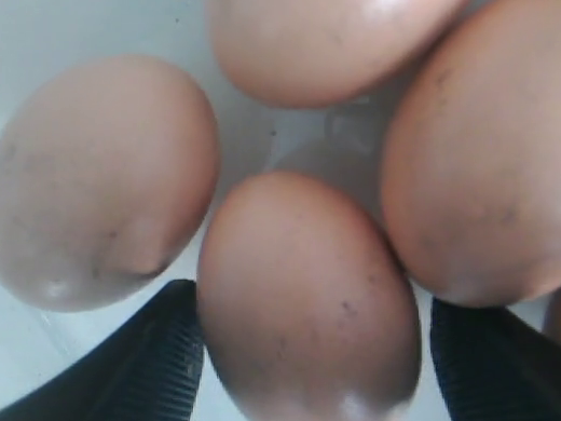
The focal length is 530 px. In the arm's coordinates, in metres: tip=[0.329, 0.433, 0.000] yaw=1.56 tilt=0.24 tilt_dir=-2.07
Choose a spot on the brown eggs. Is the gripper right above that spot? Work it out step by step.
Brown eggs: pixel (311, 317)
Going straight down, the gripper lands at: (316, 316)
Gap right in the picture: about 0.004 m
Gap up in the picture: about 0.017 m
Picture right, in the arm's axes = (cos(yaw), sin(yaw)) = (cos(1.56), sin(1.56)) = (0.011, 1.000)
Picture up, in the arm's axes = (-sin(yaw), cos(yaw)) = (-1.000, 0.011)
Move = gap right * picture right + gap up * picture up = 0.004 * (0.011, 1.000) + 0.017 * (-1.000, 0.011) = (-0.017, 0.004) m
Goal = tip + move = (0.329, 0.433) + (-0.017, 0.004) = (0.312, 0.437) m
Distance to move = sqrt((-0.017)^2 + 0.004^2) = 0.017 m
Lined up (within 0.02 m)? 0.017 < 0.02, so yes
